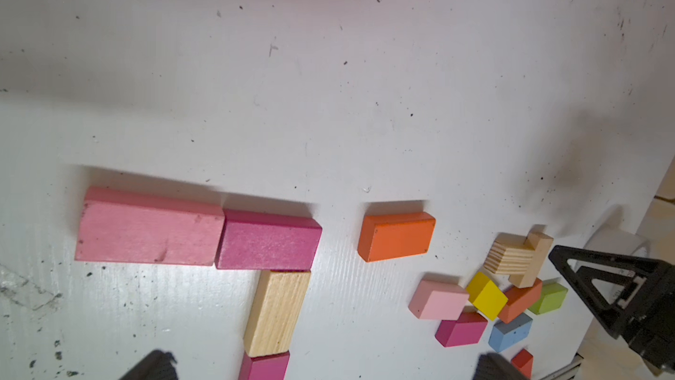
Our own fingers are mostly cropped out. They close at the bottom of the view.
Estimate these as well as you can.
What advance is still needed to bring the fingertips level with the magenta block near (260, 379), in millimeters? ~77 mm
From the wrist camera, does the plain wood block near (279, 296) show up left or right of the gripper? Left
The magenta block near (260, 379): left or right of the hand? Left
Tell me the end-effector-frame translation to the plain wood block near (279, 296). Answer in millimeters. Left: 30 mm, down: 61 mm, forward: 89 mm
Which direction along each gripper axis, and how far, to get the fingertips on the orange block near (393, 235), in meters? Right: 0.048 m, down: 0.044 m, forward: 0.129 m
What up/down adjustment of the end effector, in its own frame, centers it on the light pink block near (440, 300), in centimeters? Down: 12.8 cm
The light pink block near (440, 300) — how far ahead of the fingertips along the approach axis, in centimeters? ~15.3 cm
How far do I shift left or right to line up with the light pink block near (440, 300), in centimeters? Right: 10.3 cm
